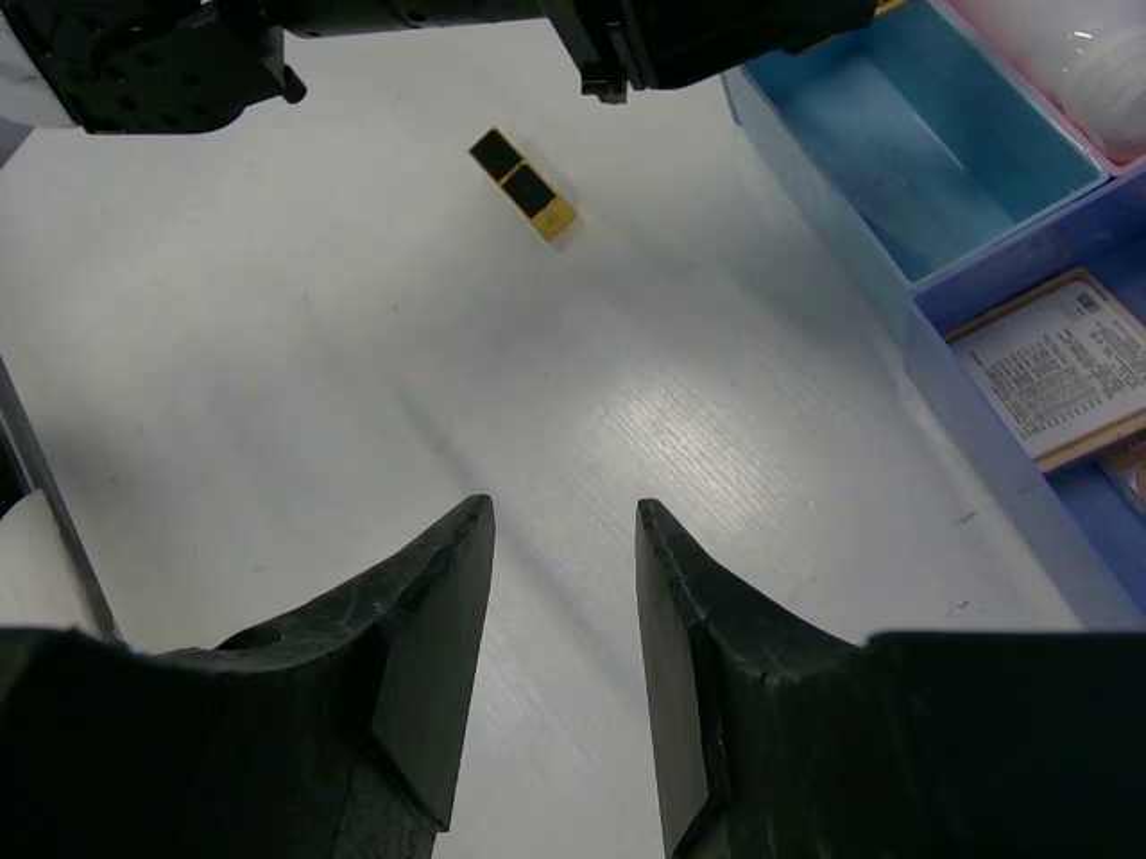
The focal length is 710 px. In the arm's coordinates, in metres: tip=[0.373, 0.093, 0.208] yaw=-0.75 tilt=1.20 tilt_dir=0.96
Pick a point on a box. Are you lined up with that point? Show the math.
Box: at (892, 129)
Going straight down, the gripper lands at: (724, 585)
Offset right in the image ≈ 0.095 m
Offset up in the image ≈ 0.215 m
Image right, in the arm's axes = (cos(yaw), sin(yaw)) = (cos(-0.75), sin(-0.75)) = (0.732, -0.682)
Image up, in the arm's axes = (-sin(yaw), cos(yaw)) = (0.682, 0.732)
Move = offset right * image right + offset up * image up = 0.095 * (0.732, -0.682) + 0.215 * (0.682, 0.732) = (0.216, 0.093) m
New position = tip + move = (0.373, 0.093) + (0.216, 0.093) = (0.589, 0.186) m
Length of the move = sqrt(0.216^2 + 0.093^2) = 0.235 m
Lined up (within 0.02 m)? 0.235 >= 0.02, so no
